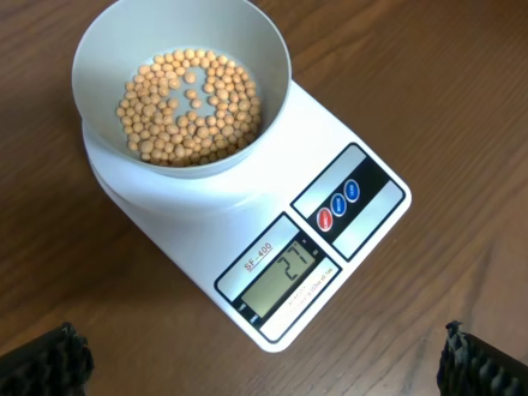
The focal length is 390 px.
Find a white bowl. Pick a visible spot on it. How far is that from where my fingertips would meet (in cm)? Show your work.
Where the fingertips would meet: pixel (265, 354), depth ≈ 9.5 cm
White bowl: pixel (141, 29), depth ≈ 23.9 cm
Ahead = object depth - fingertip depth = 23.9 - 9.5 = 14.4 cm
Right of the fingertips ≈ -7.8 cm
Down from the fingertips ≈ -14.9 cm
Distance = √(ahead² + right² + down²) = √(14.4² + (-7.8)² + (-14.9)²) = 22.1 cm
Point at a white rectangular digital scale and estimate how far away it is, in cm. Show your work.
Pixel: (269, 228)
Opposite edges: (167, 255), (316, 101)
Size in pixels = √((316 - 167)² + (255 - 101)²) = 214 px
Real size ≈ 15.2 cm
Distance = focal length × real size / size in pixels = 390 × 15.2 / 214 = 27.7 cm
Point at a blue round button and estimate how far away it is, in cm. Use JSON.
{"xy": [352, 191], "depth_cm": 27.3}
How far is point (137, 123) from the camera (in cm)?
24.2
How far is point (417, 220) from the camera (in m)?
0.291
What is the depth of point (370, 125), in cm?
30.9
